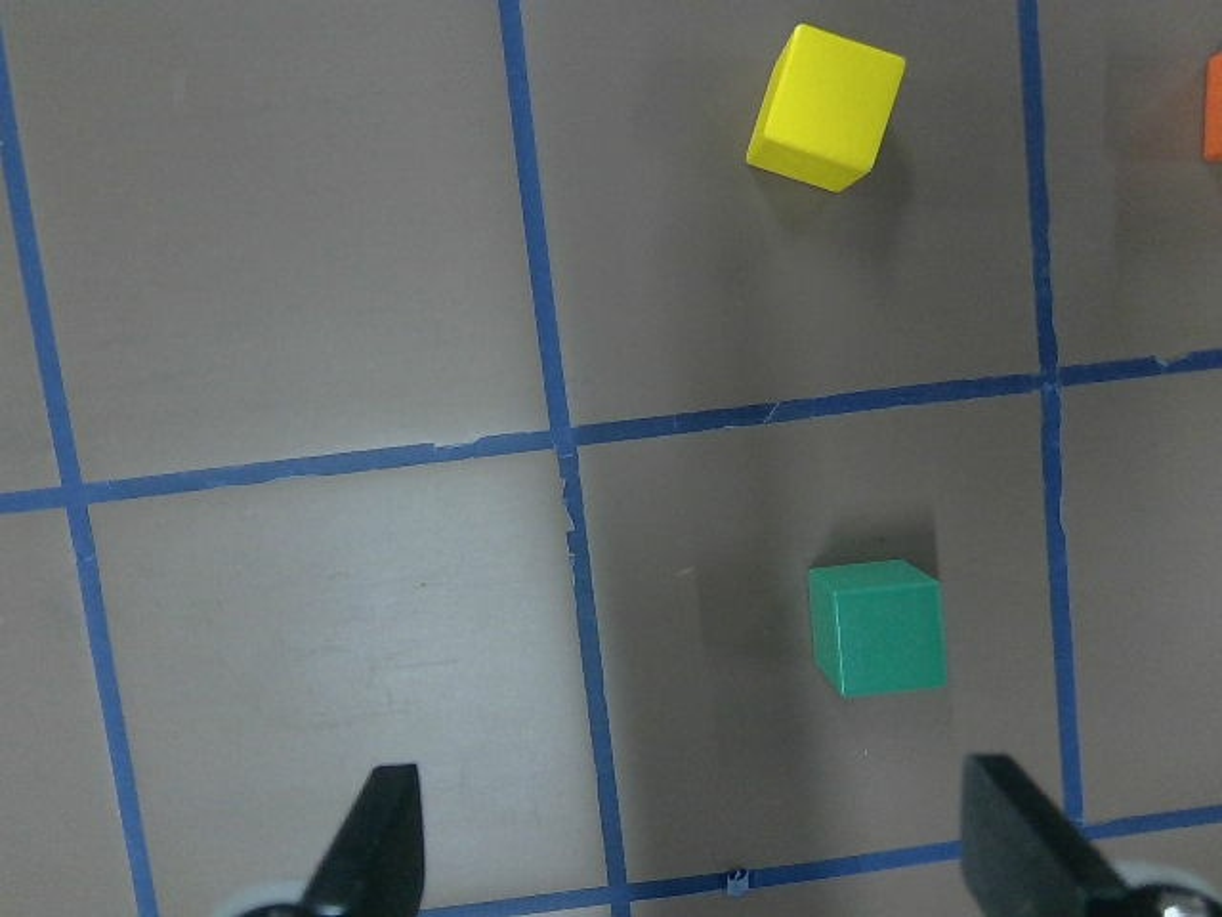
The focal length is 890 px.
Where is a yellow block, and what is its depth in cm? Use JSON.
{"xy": [833, 86], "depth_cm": 37.3}
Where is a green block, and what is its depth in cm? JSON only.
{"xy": [875, 612], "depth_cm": 39.4}
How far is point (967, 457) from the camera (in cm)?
44.0
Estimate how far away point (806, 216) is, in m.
0.425
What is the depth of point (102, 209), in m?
0.415
